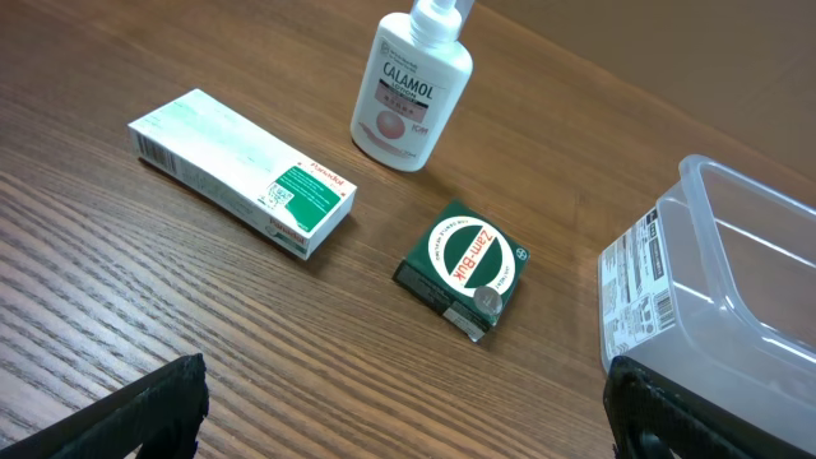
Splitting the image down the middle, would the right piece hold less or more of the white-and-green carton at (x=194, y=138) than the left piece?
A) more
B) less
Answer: B)
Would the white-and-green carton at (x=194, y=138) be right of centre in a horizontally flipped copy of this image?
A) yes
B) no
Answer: A)
